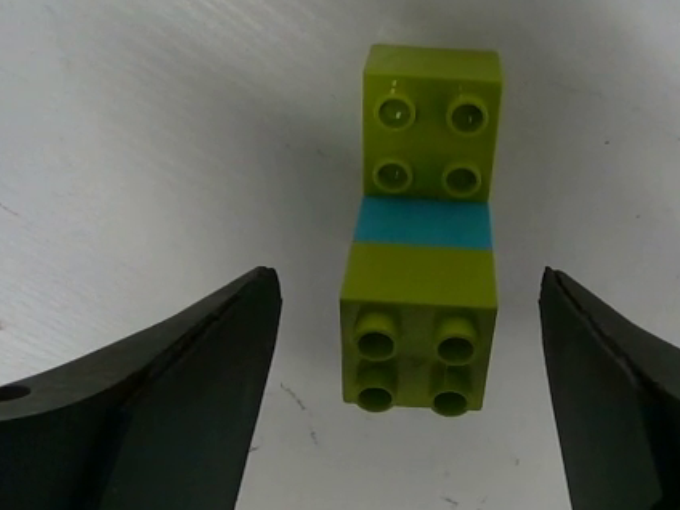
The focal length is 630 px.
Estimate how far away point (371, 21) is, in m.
0.15
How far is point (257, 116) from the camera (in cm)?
16.5
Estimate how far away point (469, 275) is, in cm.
13.2
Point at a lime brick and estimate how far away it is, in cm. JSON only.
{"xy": [429, 98], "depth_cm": 13.9}
